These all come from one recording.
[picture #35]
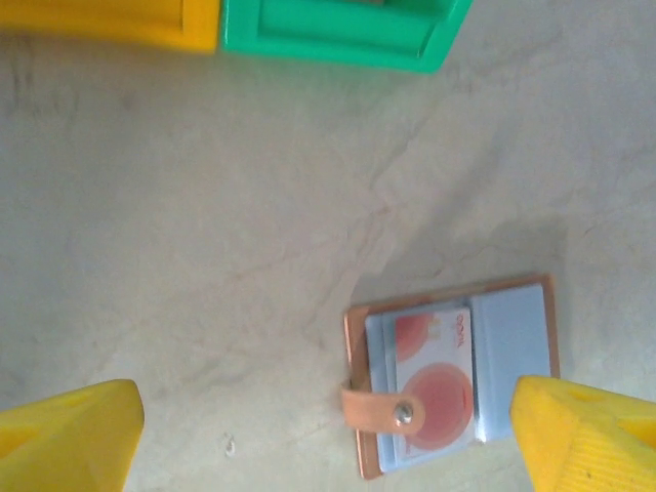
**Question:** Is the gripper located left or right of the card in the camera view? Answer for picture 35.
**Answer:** left

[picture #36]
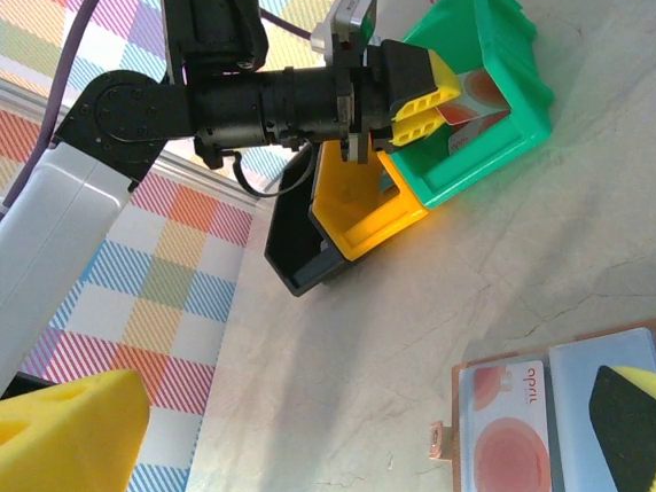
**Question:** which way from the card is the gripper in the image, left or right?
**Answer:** left

